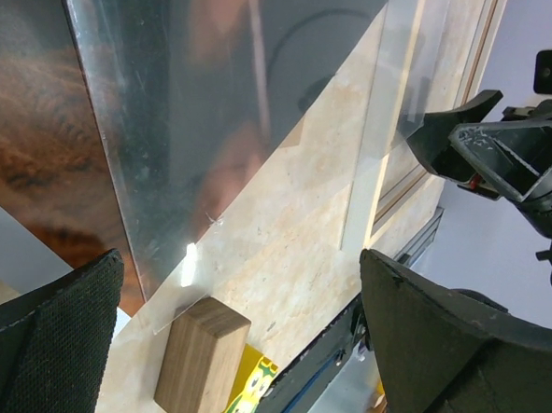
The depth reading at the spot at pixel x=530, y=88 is 69.5 cm.
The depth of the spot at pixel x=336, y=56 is 24.5 cm.
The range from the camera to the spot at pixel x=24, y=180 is 11.1 cm.
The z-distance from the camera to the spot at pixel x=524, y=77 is 69.6 cm.
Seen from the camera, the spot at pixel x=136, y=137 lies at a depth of 14.1 cm.
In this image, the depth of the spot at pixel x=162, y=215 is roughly 16.6 cm.
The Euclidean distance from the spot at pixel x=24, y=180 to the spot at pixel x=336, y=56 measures 19.1 cm.
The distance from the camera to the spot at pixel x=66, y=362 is 9.5 cm.
